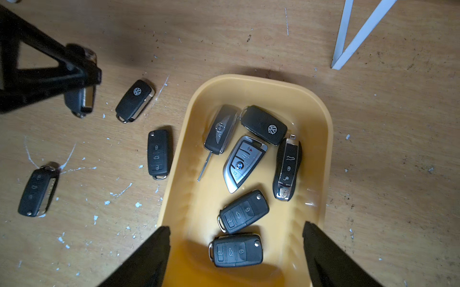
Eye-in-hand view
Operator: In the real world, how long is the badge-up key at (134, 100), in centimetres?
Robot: 6.9
